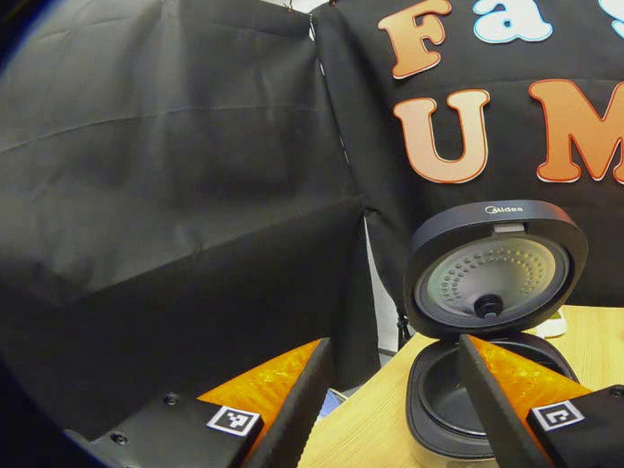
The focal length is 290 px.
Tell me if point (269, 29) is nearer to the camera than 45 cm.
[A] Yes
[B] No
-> B
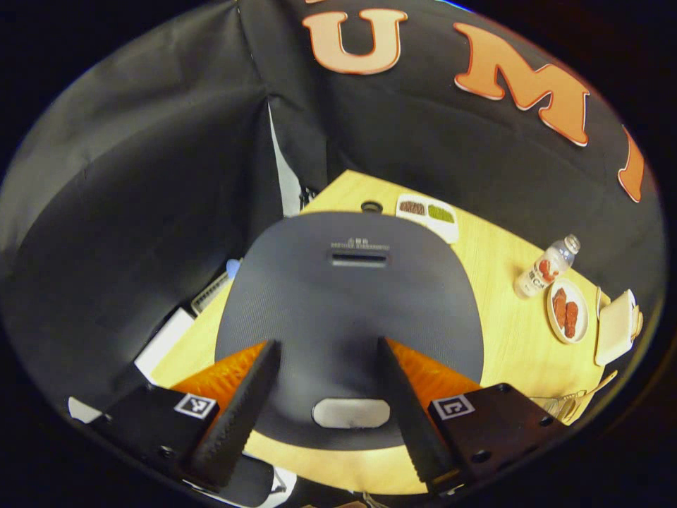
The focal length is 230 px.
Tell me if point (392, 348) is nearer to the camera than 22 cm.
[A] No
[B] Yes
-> B
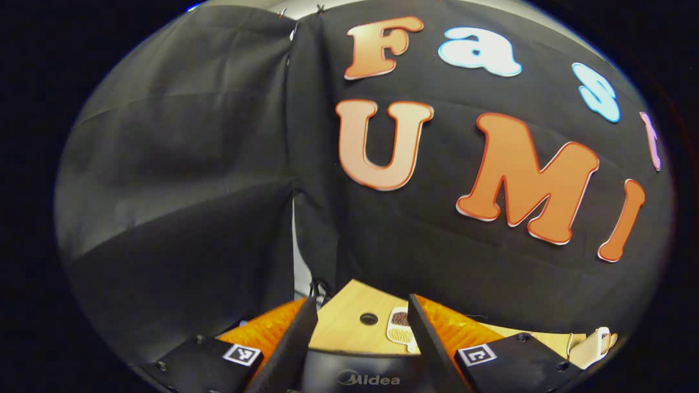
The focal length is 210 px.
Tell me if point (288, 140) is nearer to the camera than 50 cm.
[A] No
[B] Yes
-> A
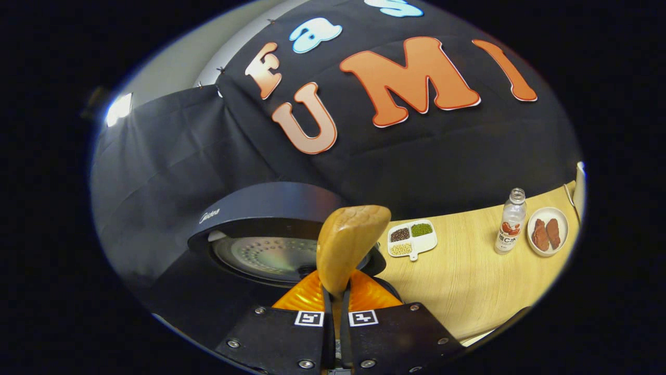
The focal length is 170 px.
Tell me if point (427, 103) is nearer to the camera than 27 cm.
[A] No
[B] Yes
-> A
